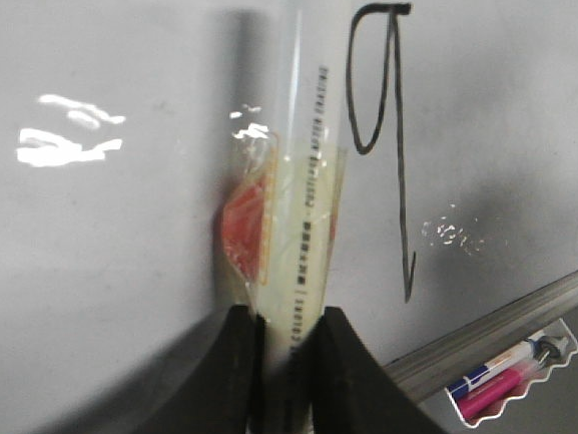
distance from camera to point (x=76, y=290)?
110 mm
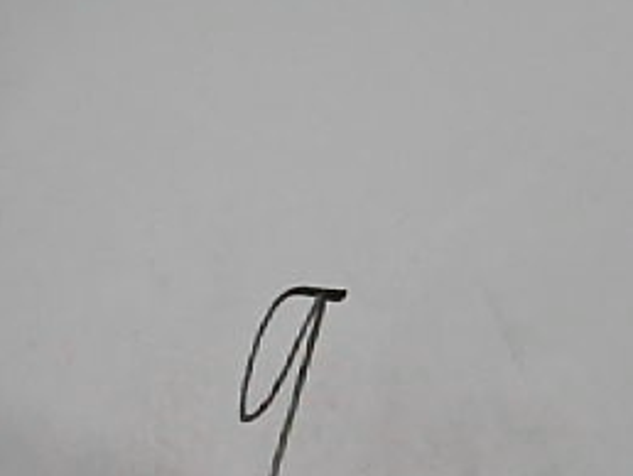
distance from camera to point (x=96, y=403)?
416 mm
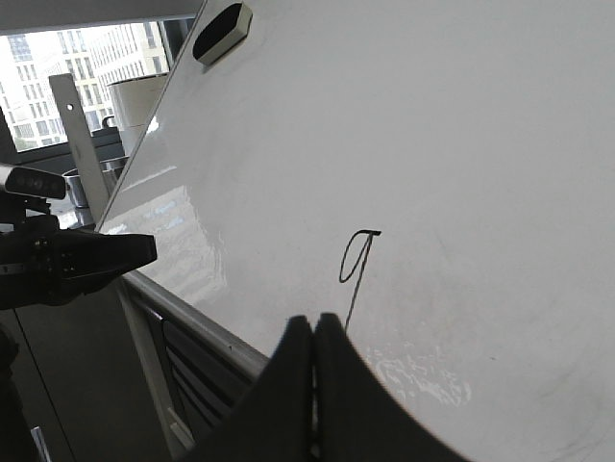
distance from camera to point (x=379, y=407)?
73 mm
